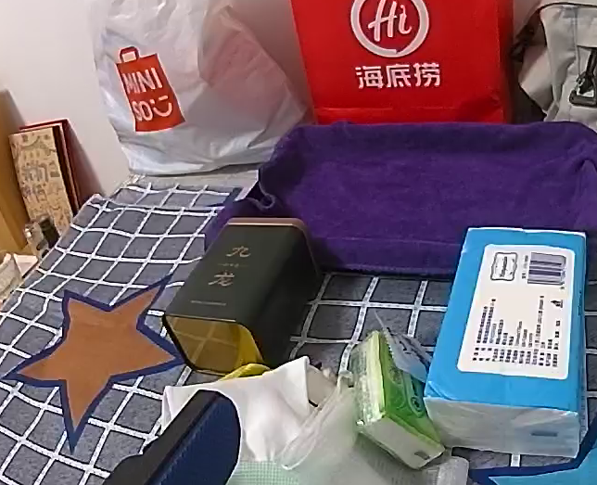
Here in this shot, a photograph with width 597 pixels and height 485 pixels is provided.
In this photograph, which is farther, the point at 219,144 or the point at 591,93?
the point at 219,144

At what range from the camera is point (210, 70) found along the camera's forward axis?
602 mm

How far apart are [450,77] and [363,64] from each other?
99mm

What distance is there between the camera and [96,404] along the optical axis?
0.44 metres

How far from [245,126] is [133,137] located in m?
0.16

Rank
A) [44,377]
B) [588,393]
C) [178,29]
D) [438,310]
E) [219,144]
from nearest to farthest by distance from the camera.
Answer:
1. [588,393]
2. [438,310]
3. [44,377]
4. [178,29]
5. [219,144]

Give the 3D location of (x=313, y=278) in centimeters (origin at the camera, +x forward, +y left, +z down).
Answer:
(48.1, -1.3, 3.0)

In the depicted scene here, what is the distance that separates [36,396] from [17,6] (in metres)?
0.75

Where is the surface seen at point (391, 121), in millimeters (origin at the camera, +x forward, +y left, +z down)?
(637, -103, -138)

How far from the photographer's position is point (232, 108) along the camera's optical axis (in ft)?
2.09

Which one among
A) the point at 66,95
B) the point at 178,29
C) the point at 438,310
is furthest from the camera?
the point at 66,95

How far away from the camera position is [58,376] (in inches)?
19.09

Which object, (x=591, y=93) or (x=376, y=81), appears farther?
(x=376, y=81)

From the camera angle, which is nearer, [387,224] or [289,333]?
[289,333]

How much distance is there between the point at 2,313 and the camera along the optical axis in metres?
0.56

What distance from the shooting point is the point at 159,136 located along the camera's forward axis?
26.40 inches

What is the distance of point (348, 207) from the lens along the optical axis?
569mm

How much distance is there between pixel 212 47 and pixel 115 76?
152mm

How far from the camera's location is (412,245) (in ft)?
1.47

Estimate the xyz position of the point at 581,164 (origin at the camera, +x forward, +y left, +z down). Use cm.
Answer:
(49.8, -27.0, -7.7)

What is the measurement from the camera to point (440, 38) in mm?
555

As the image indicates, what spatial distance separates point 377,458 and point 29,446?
0.30 meters

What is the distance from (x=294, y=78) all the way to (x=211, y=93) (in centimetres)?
18.5
